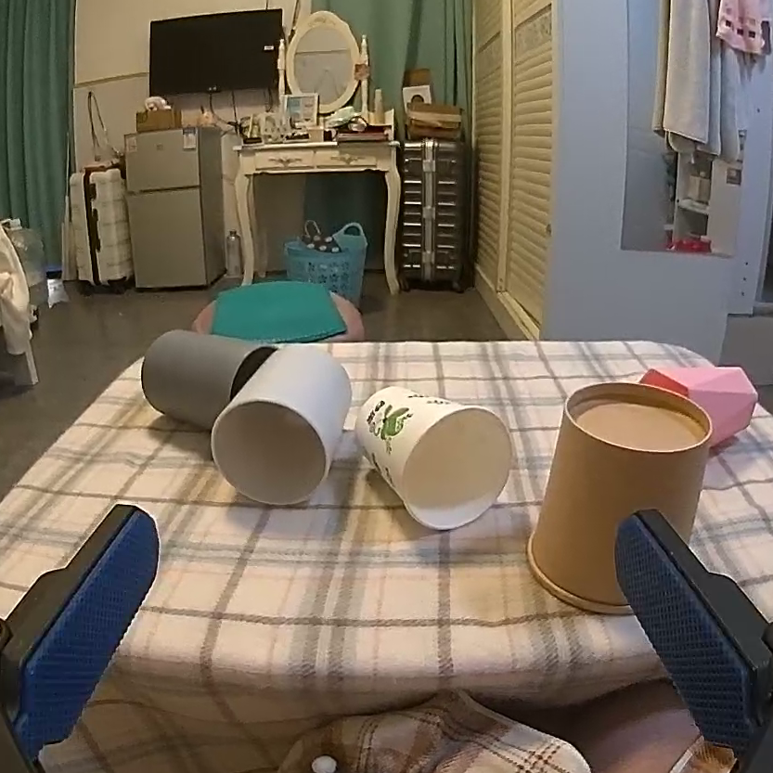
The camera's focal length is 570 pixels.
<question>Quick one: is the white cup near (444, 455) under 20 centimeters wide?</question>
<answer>Yep.</answer>
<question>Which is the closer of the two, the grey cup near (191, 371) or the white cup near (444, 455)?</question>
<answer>The white cup.</answer>
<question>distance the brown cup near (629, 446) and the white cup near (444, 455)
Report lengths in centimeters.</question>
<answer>10.5 centimeters.</answer>
